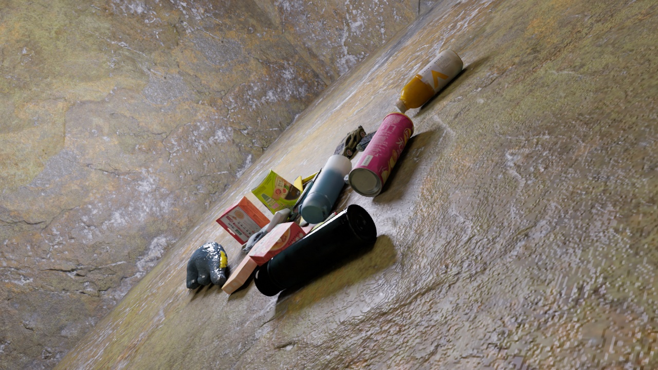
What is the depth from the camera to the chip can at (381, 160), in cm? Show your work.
Edge pixels: (407, 116), (358, 193)
Physical size across the view ≈ 18.6 cm
Apparent size = √((407 − 358)² + (193 − 116)²) = 91 px
Focal length ≈ 470 px
Depth = focal length × physical size / apparent size = 470 × 18.6 / 91 = 96.1 cm
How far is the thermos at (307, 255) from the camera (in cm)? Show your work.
Edge pixels: (261, 292), (371, 217)
Physical size across the view ≈ 22.8 cm
Apparent size = √((371 − 261)² + (292 − 217)²) = 133 px
Depth = focal length × physical size / apparent size = 470 × 22.8 / 133 = 80.6 cm
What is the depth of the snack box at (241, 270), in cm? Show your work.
Edge pixels: (251, 253), (223, 291)
Physical size across the view ≈ 11.2 cm
Apparent size = √((251 − 223)² + (291 − 253)²) = 47 px
Depth = focal length × physical size / apparent size = 470 × 11.2 / 47 = 112.0 cm
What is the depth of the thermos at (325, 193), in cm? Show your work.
Edge pixels: (343, 155), (308, 223)
Physical size across the view ≈ 17.5 cm
Apparent size = √((343 − 308)² + (223 − 155)²) = 76 px
Depth = focal length × physical size / apparent size = 470 × 17.5 / 76 = 108.2 cm
